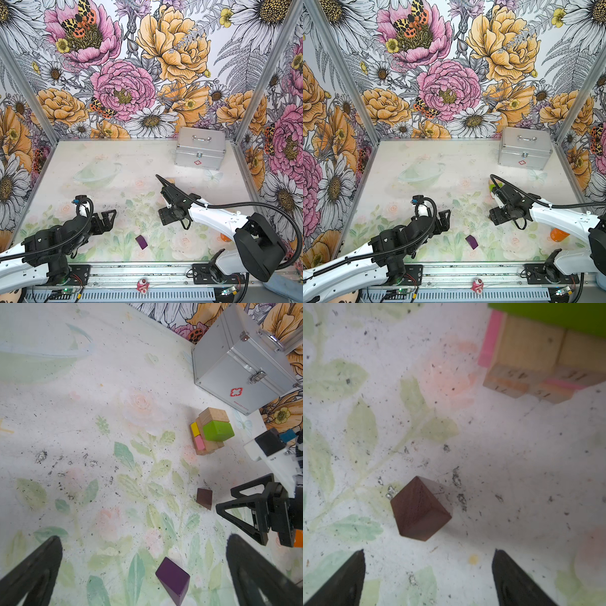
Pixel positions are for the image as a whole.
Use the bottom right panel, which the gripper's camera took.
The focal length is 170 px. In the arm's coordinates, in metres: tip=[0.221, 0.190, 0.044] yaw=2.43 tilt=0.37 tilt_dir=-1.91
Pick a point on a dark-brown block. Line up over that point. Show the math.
Dark-brown block: at (419, 510)
Going straight down, the gripper lands at: (433, 531)
Offset right in the picture ≈ -0.007 m
Offset up in the picture ≈ 0.019 m
Picture right, in the arm's axes = (cos(yaw), sin(yaw)) = (cos(2.43), sin(2.43)) = (-0.757, 0.653)
Picture up, in the arm's axes = (-sin(yaw), cos(yaw)) = (-0.653, -0.757)
Move = offset right · picture right + offset up · picture up = -0.007 · (-0.757, 0.653) + 0.019 · (-0.653, -0.757) = (-0.007, -0.019) m
New position = tip + move = (0.221, 0.190) + (-0.007, -0.019) = (0.214, 0.171) m
Distance to move = √((-0.007)² + (-0.019)²) = 0.02025 m
Already lined up (within 0.02 m)? 0.02025 ≥ 0.02, so no
